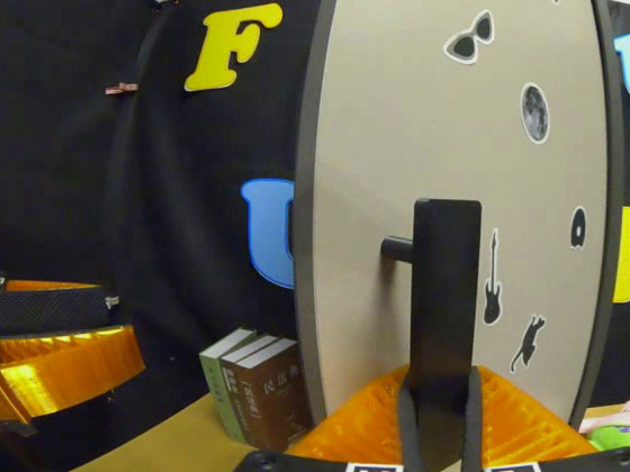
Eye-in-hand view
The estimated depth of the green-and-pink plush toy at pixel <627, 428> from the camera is 37.7 cm.
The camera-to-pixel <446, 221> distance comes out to 11.0 cm.
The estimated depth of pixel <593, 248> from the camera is 27.1 cm.
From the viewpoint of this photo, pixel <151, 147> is 87.8 cm away.
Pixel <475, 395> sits 10.2 cm from the camera.
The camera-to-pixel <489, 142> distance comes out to 17.9 cm.
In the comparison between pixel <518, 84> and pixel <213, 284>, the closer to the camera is pixel <518, 84>.
